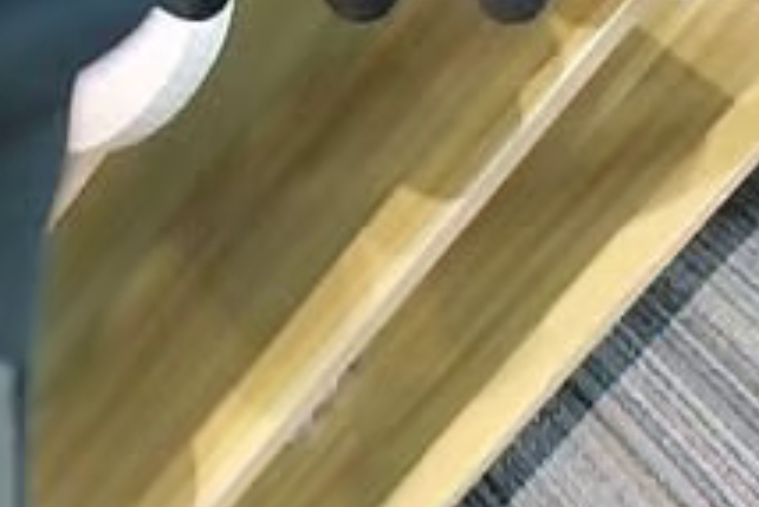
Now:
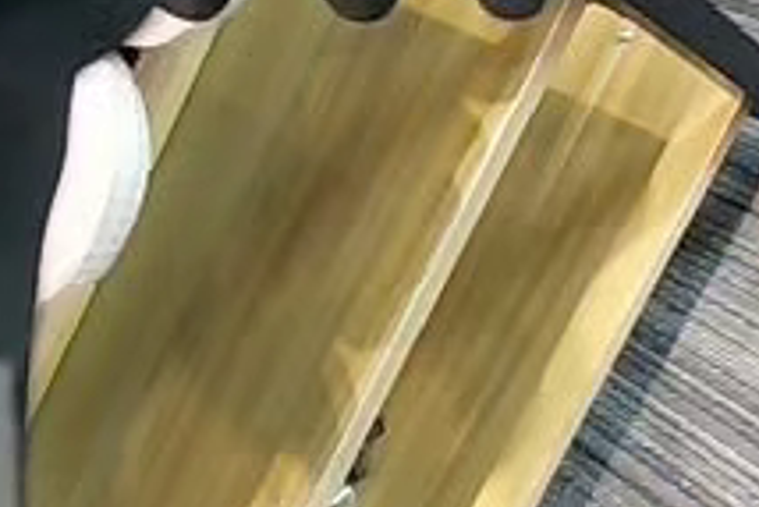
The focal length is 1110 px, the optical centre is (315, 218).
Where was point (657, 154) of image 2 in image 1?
[721, 111]
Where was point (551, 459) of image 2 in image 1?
[536, 398]
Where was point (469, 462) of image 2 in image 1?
[458, 382]
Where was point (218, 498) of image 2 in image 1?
[210, 367]
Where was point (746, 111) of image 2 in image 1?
out of view
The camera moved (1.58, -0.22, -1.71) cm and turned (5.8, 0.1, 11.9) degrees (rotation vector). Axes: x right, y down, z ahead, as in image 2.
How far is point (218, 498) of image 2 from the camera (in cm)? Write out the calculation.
Match in image 1: (210, 367)
Lens distortion: small
Corrected for the turn = (210, 367) rotated by (-5.8, -0.1, -11.9) degrees = (251, 502)
Parallax in x = 251 - 218 = 33 px
Pixels from centre = 251 - 315 = -64 px
Depth = (focal length * move right - pixels from centre * move ahead) / parallax = (1110 * 1.58 - (-64) * (-1.71)) / 33 = (1753.8 - 109.44) / 33 = 1644.36 / 33 = 49.8 cm
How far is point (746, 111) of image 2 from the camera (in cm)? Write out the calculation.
Match in image 1: out of view, so can't triangulate
Depth ≈ 60.6 cm
